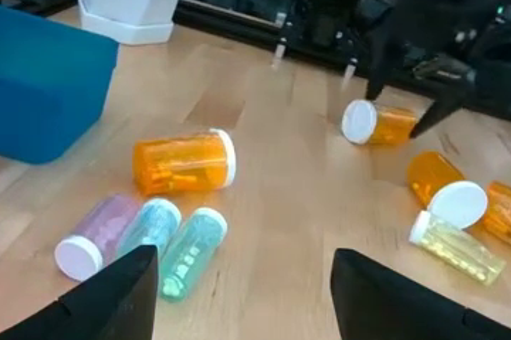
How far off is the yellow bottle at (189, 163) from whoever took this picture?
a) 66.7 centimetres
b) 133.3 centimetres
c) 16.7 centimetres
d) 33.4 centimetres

d)

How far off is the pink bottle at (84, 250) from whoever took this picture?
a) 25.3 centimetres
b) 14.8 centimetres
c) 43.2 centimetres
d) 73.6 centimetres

a)

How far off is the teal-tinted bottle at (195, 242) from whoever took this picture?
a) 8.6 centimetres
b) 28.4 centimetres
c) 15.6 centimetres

b)

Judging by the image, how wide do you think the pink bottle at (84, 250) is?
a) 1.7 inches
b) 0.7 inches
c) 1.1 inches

c)

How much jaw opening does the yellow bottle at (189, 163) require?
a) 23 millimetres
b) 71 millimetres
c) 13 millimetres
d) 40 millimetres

d)

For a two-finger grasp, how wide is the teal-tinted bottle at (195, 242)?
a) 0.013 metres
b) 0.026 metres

b)

